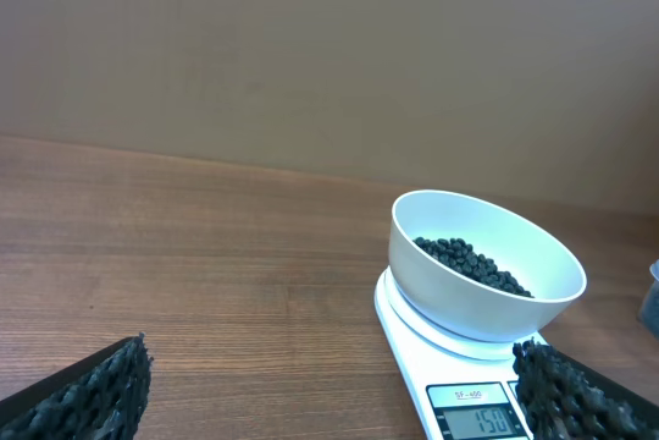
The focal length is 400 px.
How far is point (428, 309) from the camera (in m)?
0.308
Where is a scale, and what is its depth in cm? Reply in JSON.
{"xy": [457, 367], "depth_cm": 30.9}
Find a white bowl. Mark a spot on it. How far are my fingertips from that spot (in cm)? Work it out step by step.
Where the fingertips would meet: at (339, 361), depth ≈ 9.5 cm
White bowl: at (492, 315), depth ≈ 27.9 cm
Ahead = object depth − fingertip depth = 27.9 − 9.5 = 18.4 cm
Right of the fingertips ≈ 10.6 cm
Down from the fingertips ≈ 3.3 cm
Distance = √(ahead² + right² + down²) = √(18.4² + 10.6² + 3.3²) = 21.5 cm
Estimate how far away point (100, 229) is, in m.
0.391
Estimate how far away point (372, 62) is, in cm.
56.5
